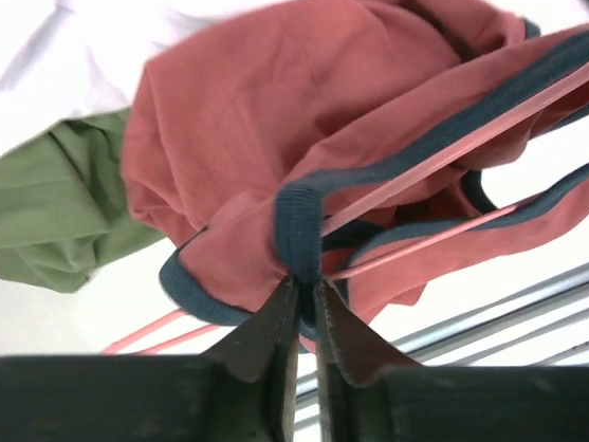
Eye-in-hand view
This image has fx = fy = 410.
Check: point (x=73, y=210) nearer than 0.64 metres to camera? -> yes
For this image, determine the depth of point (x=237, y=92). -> roughly 0.261 metres
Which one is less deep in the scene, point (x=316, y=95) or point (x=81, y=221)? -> point (x=316, y=95)
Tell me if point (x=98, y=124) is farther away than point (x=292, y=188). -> yes
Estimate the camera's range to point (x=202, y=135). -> roughly 0.279 metres
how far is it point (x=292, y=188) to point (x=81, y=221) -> roughly 0.219 metres
